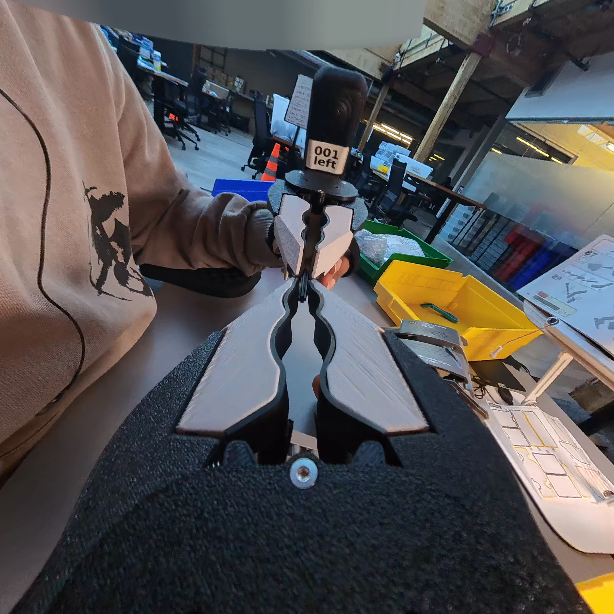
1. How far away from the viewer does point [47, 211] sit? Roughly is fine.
~17 centimetres
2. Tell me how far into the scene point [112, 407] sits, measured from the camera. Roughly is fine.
~23 centimetres
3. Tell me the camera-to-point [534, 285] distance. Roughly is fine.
~41 centimetres
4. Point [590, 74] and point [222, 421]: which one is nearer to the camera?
Point [222, 421]
